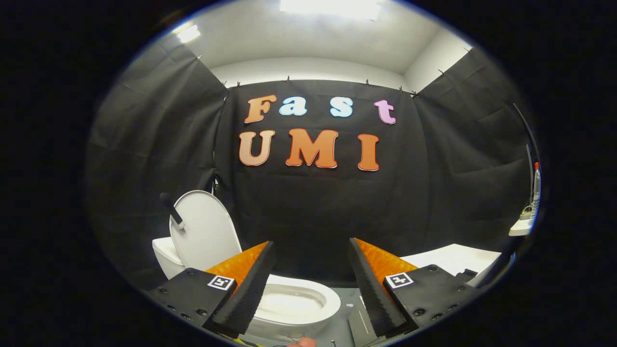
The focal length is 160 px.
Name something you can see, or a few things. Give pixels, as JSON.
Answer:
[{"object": "small white shelf", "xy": [520, 228]}, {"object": "white counter", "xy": [455, 260]}, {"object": "tank", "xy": [166, 256]}, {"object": "dark handle", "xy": [172, 210]}, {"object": "bottle", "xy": [536, 193]}]

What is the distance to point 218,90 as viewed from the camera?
115.0 centimetres

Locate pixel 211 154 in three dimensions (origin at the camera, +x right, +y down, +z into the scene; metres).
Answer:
(-0.964, -0.269, 1.250)

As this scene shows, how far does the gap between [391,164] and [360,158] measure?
0.279m

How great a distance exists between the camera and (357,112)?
48.17 inches

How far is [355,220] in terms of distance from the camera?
1165 mm

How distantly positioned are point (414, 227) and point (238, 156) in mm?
1746

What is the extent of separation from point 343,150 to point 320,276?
1.282 metres

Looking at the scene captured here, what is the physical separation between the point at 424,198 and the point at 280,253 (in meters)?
1.395

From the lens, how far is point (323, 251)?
1.174 m

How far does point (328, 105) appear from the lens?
4.068 feet

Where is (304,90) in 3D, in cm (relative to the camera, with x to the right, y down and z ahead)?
(-8.9, -97.5, 127.6)

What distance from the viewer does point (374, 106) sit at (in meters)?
1.225

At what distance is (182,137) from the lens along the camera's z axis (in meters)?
0.866

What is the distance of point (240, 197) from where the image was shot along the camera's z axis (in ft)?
4.147
